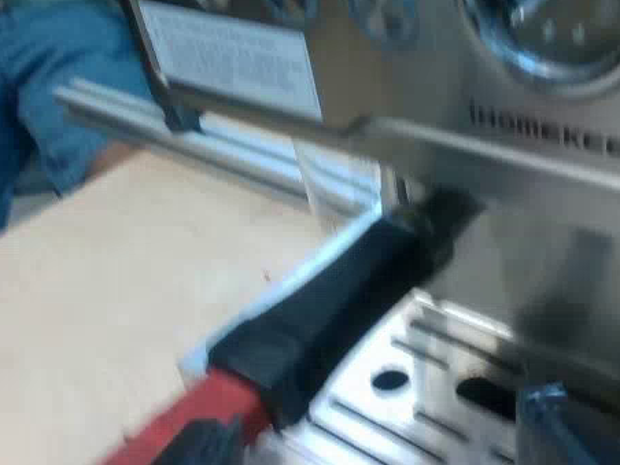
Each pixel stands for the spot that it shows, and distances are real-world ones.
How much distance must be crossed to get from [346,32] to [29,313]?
427 millimetres

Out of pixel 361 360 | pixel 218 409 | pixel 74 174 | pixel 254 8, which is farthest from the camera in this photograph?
pixel 74 174

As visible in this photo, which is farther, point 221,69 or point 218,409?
point 221,69

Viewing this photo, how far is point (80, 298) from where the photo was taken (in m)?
0.58

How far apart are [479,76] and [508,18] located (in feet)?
0.05

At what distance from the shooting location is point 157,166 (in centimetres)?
71.4

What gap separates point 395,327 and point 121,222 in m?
0.31

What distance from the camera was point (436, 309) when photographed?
16.56 inches

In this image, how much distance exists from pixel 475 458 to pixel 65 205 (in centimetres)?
45.1

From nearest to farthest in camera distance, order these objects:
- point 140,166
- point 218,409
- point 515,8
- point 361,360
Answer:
point 515,8, point 218,409, point 361,360, point 140,166

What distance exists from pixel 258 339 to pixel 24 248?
0.47 meters

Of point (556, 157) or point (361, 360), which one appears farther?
point (361, 360)

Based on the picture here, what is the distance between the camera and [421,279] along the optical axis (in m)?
0.26

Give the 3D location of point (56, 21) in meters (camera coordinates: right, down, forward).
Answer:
(-0.359, -0.301, 1.248)

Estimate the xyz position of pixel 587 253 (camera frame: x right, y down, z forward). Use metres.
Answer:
(0.114, 0.008, 0.339)

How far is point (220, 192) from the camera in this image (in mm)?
662

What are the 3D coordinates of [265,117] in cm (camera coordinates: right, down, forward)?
(-1.3, -3.5, 25.9)

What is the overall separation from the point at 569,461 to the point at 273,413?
0.424ft

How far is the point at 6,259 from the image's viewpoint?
640mm

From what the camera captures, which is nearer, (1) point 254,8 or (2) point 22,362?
(1) point 254,8

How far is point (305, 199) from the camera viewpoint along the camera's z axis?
0.61 m

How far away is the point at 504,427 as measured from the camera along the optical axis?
0.35m

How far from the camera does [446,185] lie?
0.22 m
